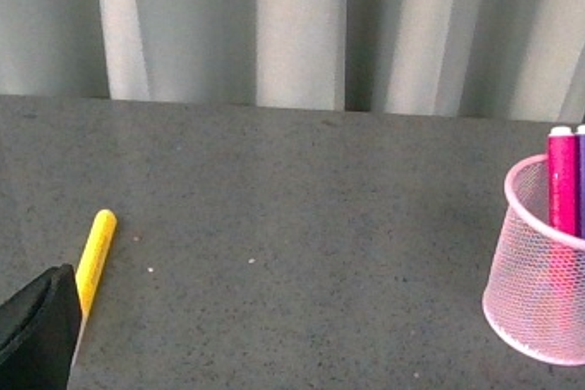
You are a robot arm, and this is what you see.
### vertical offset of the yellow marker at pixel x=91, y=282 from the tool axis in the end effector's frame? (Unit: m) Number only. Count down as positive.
0.227

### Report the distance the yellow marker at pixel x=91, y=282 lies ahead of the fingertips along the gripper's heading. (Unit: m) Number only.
0.262

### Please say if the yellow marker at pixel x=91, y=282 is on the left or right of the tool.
left

